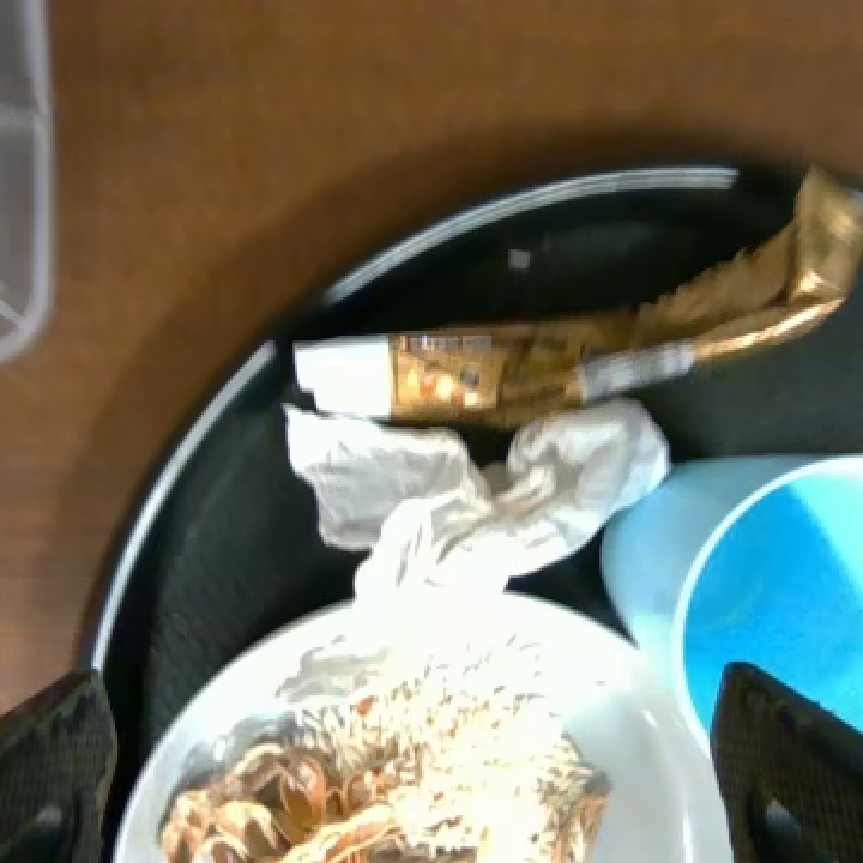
> As a shutter curtain closes across the frame starting from the right, which is hidden last, the light-blue cup or the gold wrapper?
a: the light-blue cup b: the gold wrapper
b
> If the image is cropped to the columns between its left edge and the light-blue cup's center, is the gold wrapper's center inside the crop?
a: yes b: no
a
> Treating the picture as a map oriented with north at the top, which is further south: the gold wrapper or the light-blue cup?
a: the light-blue cup b: the gold wrapper
a
